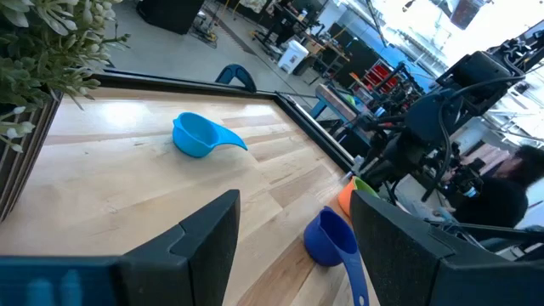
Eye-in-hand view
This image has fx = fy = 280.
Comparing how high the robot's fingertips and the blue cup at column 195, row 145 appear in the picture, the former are lower.
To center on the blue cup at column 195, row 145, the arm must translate left.
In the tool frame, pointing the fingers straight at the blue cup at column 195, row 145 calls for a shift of 12cm to the left and 6cm down.
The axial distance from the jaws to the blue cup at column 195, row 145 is 25cm.
